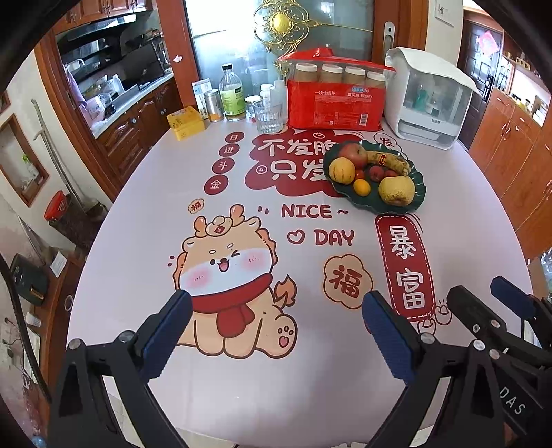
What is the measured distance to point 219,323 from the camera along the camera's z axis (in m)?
0.283

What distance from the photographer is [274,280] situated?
12.44 inches

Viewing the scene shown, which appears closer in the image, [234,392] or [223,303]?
[234,392]

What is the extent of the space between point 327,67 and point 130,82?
1802mm

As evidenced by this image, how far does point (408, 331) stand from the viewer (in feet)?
0.229

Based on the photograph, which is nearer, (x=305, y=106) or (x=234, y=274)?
(x=234, y=274)

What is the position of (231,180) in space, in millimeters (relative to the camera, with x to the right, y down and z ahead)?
(-94, -117, 449)

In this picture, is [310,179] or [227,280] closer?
[227,280]

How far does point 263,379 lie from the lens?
23.5cm

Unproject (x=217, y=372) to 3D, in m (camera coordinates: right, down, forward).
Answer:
(-0.080, 0.193, 0.242)

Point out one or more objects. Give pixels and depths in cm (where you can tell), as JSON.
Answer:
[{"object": "white covered appliance", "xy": [428, 100], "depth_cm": 40.1}, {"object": "dark green plate", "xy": [416, 179]}, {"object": "bottle", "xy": [232, 95], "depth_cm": 53.9}, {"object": "glass", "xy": [268, 117]}]

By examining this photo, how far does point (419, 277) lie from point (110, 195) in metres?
1.568

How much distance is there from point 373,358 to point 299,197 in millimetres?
313

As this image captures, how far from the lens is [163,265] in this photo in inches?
13.41

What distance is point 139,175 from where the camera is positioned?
0.507 metres

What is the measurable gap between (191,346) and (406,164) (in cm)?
49.5

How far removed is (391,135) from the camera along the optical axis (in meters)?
0.536

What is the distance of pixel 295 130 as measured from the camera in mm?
555
